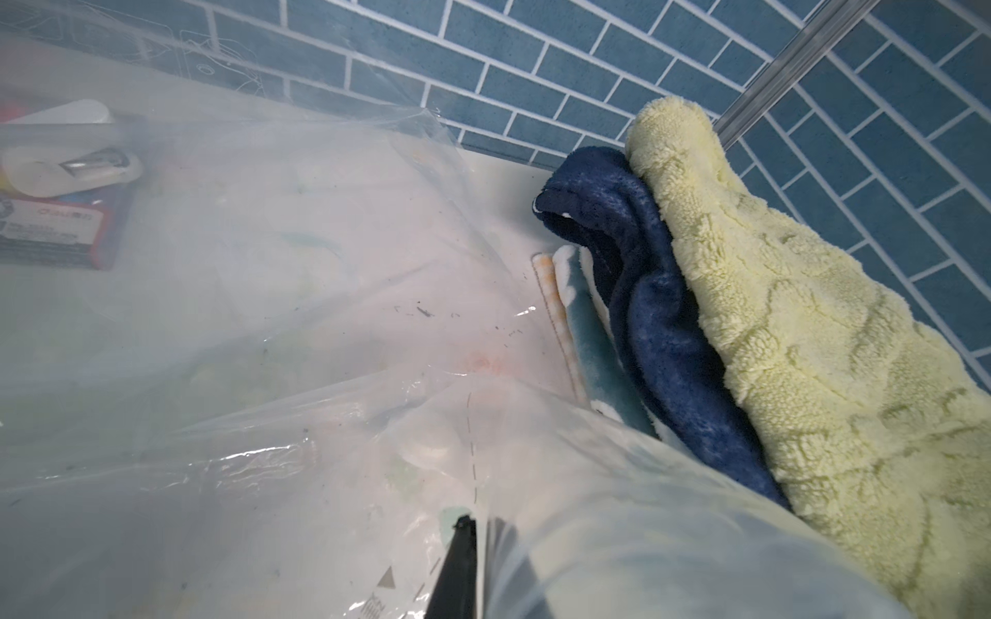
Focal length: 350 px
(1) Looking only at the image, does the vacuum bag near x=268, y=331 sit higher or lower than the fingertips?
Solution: In the image, the vacuum bag near x=268, y=331 appears higher than the fingertips.
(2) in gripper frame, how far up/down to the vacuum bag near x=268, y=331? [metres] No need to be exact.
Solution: It's 0.03 metres down in the gripper's frame.
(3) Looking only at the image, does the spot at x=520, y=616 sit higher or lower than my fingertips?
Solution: The spot at x=520, y=616 is lower in the image.
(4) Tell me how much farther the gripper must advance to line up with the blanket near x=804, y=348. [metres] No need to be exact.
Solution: About 0.11 metres.
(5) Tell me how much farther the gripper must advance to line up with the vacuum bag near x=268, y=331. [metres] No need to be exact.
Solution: About 0.16 metres.
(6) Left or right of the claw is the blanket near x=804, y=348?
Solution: For the blanket near x=804, y=348, it's right.
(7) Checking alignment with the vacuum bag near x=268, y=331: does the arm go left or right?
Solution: Looks like left.
